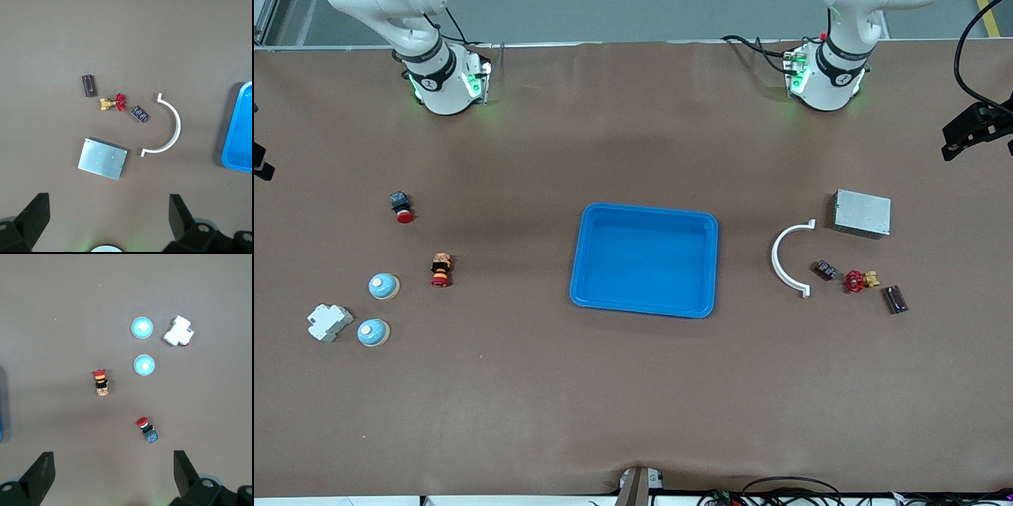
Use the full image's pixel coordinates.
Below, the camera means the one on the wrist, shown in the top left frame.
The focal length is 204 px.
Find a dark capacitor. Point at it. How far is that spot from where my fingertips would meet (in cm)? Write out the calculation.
Where the fingertips would meet: pixel (109, 205), depth ≈ 16.4 cm
Dark capacitor: pixel (89, 85), depth ≈ 59.2 cm
Ahead = object depth - fingertip depth = 59.2 - 16.4 = 42.8 cm
Right of the fingertips ≈ -8.4 cm
Down from the fingertips ≈ -18.5 cm
Straight-line distance = √(ahead² + right² + down²) = √(42.8² + (-8.4)² + (-18.5)²) = 47.4 cm
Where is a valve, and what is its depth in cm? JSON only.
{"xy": [114, 103], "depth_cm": 59.8}
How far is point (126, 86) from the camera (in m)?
0.611
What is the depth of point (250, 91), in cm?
59.2
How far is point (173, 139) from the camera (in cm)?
60.8
